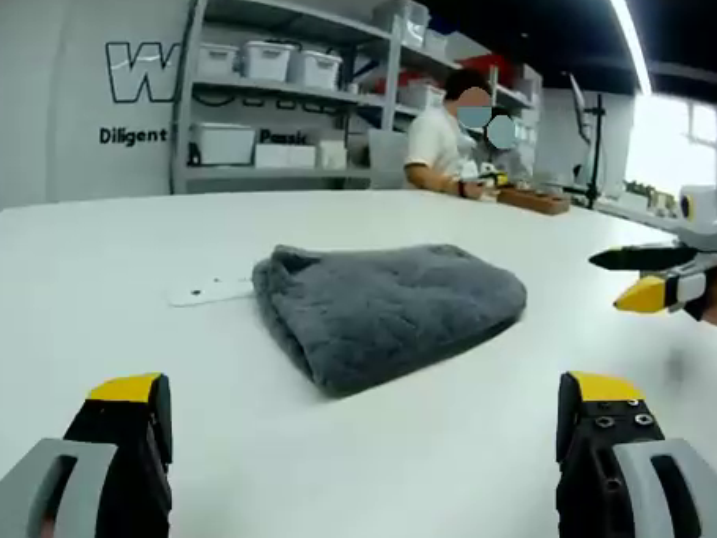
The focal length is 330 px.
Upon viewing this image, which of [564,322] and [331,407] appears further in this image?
[564,322]

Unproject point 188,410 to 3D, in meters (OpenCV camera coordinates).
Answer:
(-0.104, 0.091, 0.175)

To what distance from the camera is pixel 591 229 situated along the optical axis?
927mm

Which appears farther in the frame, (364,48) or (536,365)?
(364,48)

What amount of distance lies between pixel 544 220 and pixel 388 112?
5.795 feet

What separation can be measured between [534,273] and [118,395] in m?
0.525

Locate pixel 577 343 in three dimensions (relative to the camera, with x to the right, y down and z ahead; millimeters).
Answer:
(220, 82, 281)

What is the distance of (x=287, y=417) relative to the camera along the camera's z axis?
188 millimetres

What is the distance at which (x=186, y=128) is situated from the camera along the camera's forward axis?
159.0cm

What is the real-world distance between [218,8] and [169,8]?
0.529m

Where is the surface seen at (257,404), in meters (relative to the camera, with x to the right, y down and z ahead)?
(-0.063, 0.087, 0.193)

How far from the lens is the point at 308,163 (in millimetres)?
2420

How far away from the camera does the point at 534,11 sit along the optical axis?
8.443 feet

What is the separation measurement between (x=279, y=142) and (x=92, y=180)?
157.6cm

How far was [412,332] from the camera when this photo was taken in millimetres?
247

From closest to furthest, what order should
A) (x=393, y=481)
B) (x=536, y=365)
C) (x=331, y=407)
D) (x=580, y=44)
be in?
(x=393, y=481) < (x=331, y=407) < (x=536, y=365) < (x=580, y=44)

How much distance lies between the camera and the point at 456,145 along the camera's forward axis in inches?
59.30

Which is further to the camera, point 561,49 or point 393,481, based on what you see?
point 561,49

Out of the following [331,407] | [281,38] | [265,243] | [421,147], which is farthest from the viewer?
[281,38]

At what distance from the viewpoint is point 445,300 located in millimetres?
283

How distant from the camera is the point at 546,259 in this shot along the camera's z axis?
21.69 inches

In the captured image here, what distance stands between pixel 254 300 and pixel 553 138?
5871 mm

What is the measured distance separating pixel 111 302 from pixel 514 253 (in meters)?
0.622
